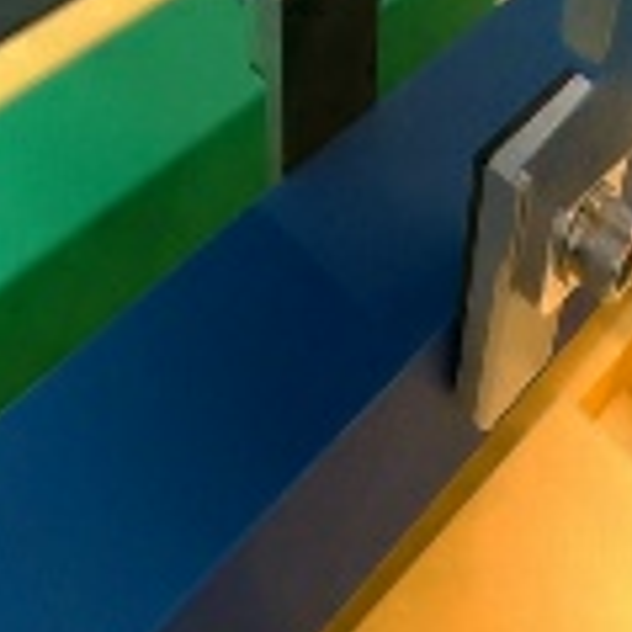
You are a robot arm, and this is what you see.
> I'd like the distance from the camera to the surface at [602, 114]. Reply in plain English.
The surface at [602, 114] lies at roughly 115 mm from the camera.
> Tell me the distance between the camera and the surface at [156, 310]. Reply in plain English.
From the viewpoint of this photo, the surface at [156, 310] is 126 mm away.
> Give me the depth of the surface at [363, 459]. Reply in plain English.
The surface at [363, 459] lies at roughly 120 mm from the camera.
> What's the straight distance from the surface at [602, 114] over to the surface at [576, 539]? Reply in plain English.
From the surface at [602, 114] to the surface at [576, 539] it is 66 mm.
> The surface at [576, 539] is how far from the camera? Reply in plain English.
From the viewpoint of this photo, the surface at [576, 539] is 154 mm away.
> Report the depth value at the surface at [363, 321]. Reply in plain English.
The distance from the camera to the surface at [363, 321] is 124 mm.
